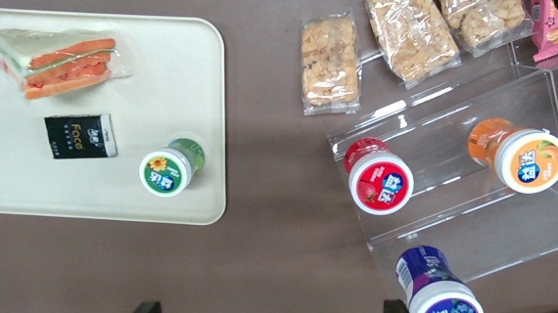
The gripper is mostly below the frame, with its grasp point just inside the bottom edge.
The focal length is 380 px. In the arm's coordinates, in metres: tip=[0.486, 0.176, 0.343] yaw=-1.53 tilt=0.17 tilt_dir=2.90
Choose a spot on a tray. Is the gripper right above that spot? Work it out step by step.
Tray: pixel (160, 67)
Spot straight below the gripper: (306, 138)
Offset right in the image ~ -0.179 m
Offset up in the image ~ 0.093 m
Image right, in the arm's axes = (cos(yaw), sin(yaw)) = (cos(-1.53), sin(-1.53)) = (0.041, -0.999)
Image up, in the arm's axes = (-sin(yaw), cos(yaw)) = (0.999, 0.041)
Move = offset right * image right + offset up * image up = -0.179 * (0.041, -0.999) + 0.093 * (0.999, 0.041) = (0.086, 0.183) m
Target = tip + move = (0.486, 0.176) + (0.086, 0.183) = (0.572, 0.359) m
Distance to move = sqrt(0.086**2 + 0.183**2) = 0.202 m
Lined up (within 0.02 m)? 0.202 >= 0.02, so no
